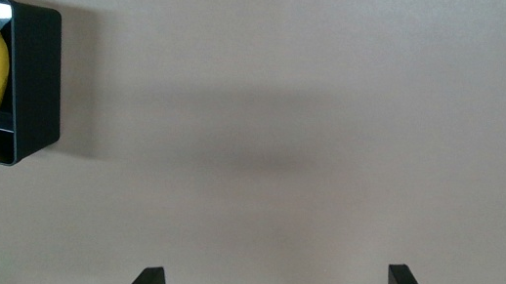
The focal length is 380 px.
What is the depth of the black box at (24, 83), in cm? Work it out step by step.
Real span ≈ 22.4 cm
Edges: (24, 4), (24, 157)
Apparent span = 157 - 4 = 153 px
Distance from the camera = focal length · real span / apparent span = 380 · 22.4 / 153 = 55.6 cm
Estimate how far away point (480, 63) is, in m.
0.544
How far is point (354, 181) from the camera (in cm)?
61.0
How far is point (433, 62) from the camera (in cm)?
55.1
